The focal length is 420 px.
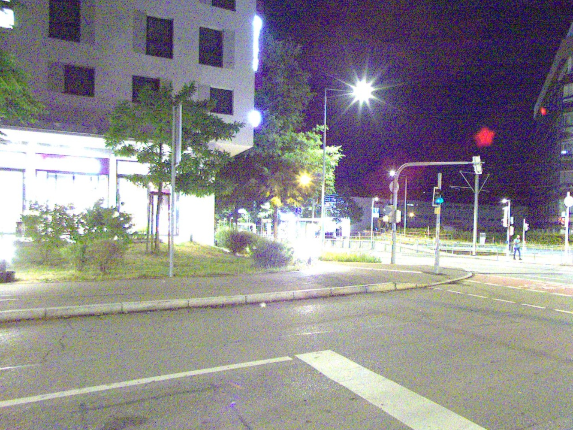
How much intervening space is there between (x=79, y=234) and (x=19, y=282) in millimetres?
3404

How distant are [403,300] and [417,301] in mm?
280

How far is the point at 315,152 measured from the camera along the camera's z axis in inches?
1309

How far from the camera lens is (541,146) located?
68705mm

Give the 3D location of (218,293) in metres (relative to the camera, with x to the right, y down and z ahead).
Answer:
(-1.25, 1.41, 7.87)

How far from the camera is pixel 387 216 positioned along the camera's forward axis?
22.4 metres

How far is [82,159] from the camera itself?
1937 cm

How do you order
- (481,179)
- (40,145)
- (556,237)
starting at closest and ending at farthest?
(40,145), (481,179), (556,237)

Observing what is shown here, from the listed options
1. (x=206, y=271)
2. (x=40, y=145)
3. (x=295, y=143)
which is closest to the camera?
(x=206, y=271)

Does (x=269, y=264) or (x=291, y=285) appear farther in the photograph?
(x=269, y=264)

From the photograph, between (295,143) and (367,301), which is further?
(295,143)

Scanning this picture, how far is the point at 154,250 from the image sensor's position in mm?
14193

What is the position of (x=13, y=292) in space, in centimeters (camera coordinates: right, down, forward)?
(-448, 123, 706)

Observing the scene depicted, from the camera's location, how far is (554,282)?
12118mm

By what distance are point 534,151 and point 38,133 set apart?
275ft

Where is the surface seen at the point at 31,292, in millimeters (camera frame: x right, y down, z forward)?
(-4292, 1254, 7246)

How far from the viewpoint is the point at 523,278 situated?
13.0 m

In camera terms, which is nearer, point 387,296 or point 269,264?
point 387,296

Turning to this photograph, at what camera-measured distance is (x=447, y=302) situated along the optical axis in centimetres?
828

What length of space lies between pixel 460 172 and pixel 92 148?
3019cm

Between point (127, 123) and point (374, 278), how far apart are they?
32.7 feet

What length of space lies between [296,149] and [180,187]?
16.2 m

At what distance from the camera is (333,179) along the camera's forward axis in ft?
109
